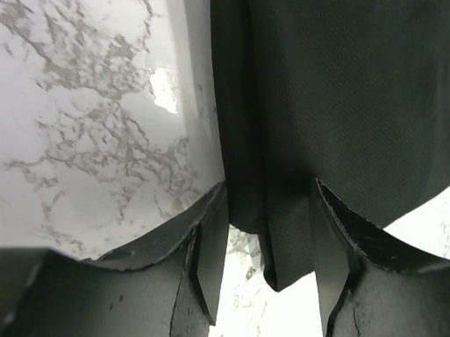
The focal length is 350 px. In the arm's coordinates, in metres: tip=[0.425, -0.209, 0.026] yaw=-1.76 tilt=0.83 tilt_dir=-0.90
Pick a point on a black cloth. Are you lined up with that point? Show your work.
Black cloth: pixel (365, 47)
Going straight down, the gripper lands at: (266, 188)
Error right in the picture ≈ 0.054 m
Error up in the picture ≈ 0.058 m
Picture right, in the arm's axes = (cos(yaw), sin(yaw)) = (cos(-1.76), sin(-1.76)) = (-0.188, -0.982)
Picture up, in the arm's axes = (-sin(yaw), cos(yaw)) = (0.982, -0.188)
Move = error right × picture right + error up × picture up = 0.054 × (-0.188, -0.982) + 0.058 × (0.982, -0.188) = (0.047, -0.064) m
Goal = tip + move = (0.425, -0.209) + (0.047, -0.064) = (0.472, -0.273) m
Distance to move = √(0.047² + (-0.064)²) = 0.079 m
Lined up (within 0.02 m)? 0.079 ≥ 0.02, so no
